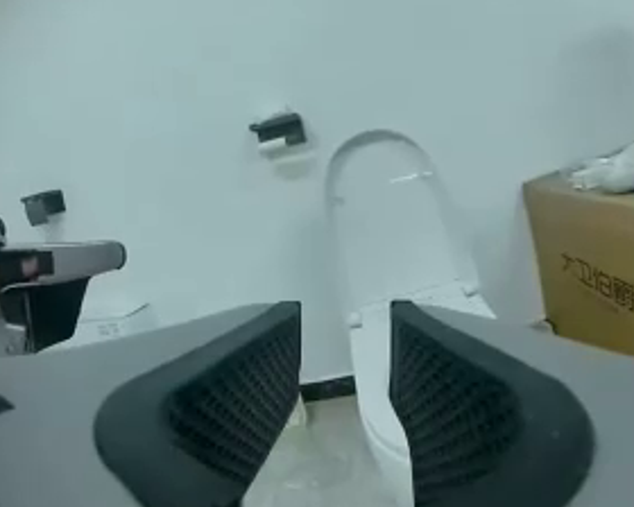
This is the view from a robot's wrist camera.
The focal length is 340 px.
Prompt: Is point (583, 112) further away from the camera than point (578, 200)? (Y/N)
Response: Y

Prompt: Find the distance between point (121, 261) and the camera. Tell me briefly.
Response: Approximately 0.297m.

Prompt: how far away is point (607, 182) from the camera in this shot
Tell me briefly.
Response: Close to 0.711m.

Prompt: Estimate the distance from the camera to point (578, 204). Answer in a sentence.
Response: The camera is 0.785m from point (578, 204).

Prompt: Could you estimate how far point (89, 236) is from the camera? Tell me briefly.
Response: About 1.375m.

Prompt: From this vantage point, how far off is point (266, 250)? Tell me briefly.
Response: 1.288m or so.

